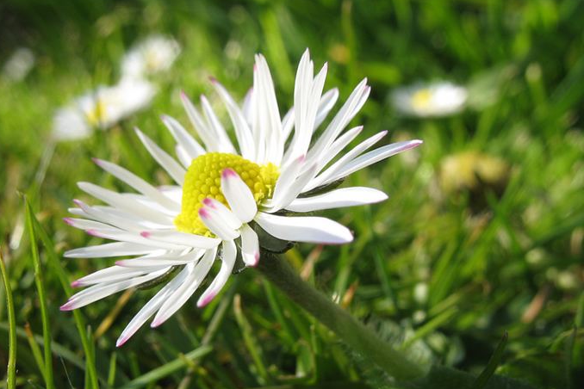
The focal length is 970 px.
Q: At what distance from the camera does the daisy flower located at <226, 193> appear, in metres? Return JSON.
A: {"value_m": 0.056}
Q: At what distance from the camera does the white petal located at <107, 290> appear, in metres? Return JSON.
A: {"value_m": 0.059}
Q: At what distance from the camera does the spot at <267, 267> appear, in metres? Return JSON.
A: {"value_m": 0.059}
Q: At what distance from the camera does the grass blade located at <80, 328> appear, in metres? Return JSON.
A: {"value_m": 0.064}
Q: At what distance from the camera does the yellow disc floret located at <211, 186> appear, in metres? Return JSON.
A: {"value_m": 0.063}
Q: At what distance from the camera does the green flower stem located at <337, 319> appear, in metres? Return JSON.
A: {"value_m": 0.061}
